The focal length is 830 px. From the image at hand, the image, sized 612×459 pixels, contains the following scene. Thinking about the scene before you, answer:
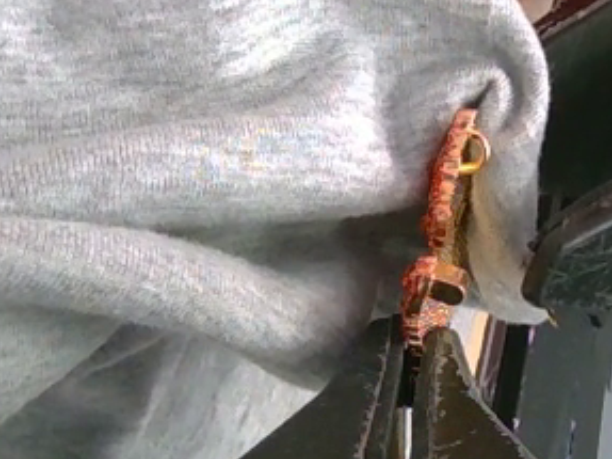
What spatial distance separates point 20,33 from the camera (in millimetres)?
130

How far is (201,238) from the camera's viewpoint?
12.9 centimetres

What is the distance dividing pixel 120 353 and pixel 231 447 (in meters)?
0.050

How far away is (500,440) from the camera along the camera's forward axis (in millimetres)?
89

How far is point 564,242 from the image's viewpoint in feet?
0.401

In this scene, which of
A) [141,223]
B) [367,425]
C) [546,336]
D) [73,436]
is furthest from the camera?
[546,336]

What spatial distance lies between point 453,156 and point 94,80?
56mm

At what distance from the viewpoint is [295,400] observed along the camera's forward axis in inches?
8.32

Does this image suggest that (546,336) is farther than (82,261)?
Yes

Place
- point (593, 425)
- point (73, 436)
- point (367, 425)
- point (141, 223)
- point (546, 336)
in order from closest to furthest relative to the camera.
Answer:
1. point (367, 425)
2. point (141, 223)
3. point (73, 436)
4. point (546, 336)
5. point (593, 425)

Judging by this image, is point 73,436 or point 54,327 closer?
point 54,327

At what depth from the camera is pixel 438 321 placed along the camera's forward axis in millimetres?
136

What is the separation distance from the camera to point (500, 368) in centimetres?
35.1

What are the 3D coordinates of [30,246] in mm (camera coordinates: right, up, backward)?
(-33, -2, -109)

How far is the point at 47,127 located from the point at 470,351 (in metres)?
0.222

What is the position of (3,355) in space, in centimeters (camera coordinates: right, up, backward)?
(-3.9, -1.6, -11.8)

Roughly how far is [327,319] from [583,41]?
76 millimetres

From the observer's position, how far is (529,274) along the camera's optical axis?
0.126 meters

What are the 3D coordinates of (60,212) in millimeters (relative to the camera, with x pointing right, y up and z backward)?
(-32, 2, -118)

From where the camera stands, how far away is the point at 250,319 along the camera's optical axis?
12.3 cm

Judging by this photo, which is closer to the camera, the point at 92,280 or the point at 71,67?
the point at 92,280
